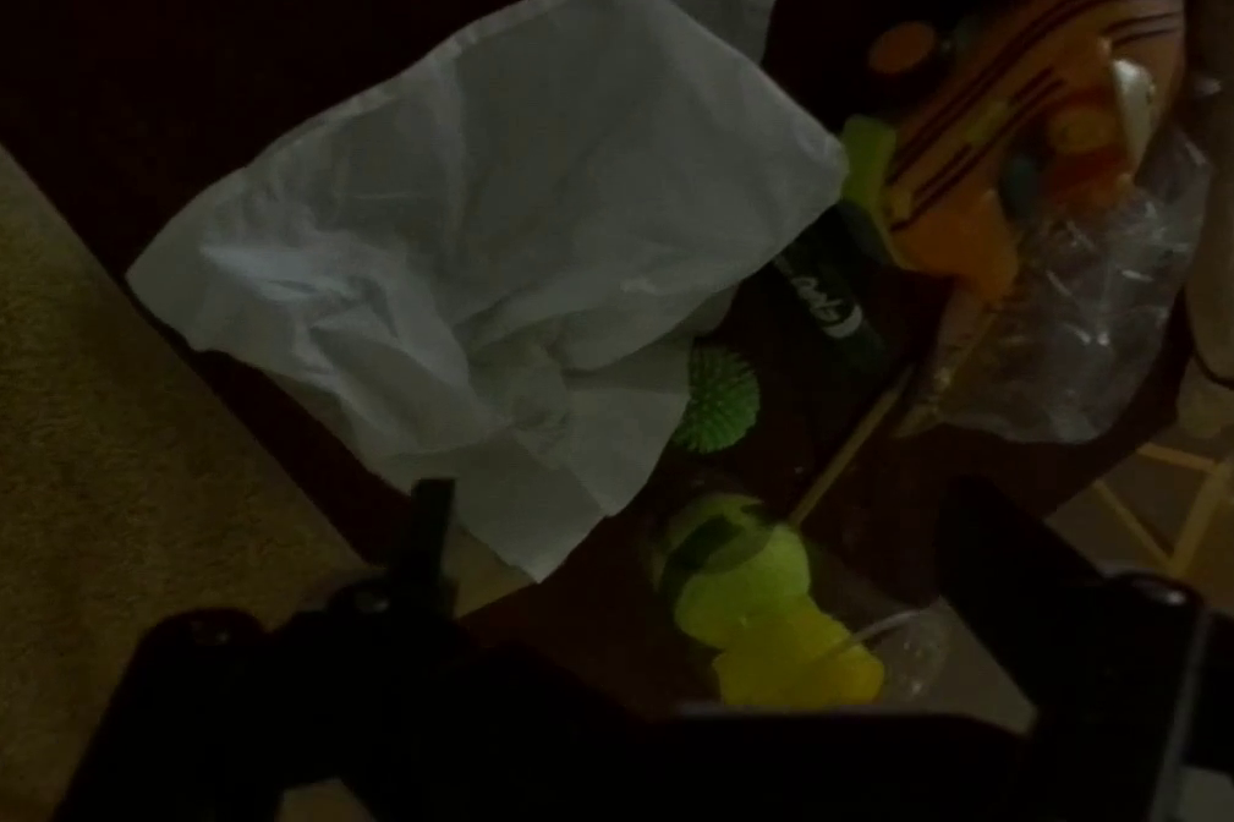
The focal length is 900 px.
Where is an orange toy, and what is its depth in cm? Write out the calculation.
Position in the image: (1025, 135)
Edge pixels: (880, 35), (1140, 159)
Size in pixels = sqrt((1140 - 880)^2 + (159 - 35)^2) = 288 px
Actual size: about 9.0 cm
Distance = focal length * actual size / size in pixels = 900 * 9.0 / 288 = 28.1 cm
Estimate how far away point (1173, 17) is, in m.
0.275
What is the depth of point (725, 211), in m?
0.260
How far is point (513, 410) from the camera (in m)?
0.289
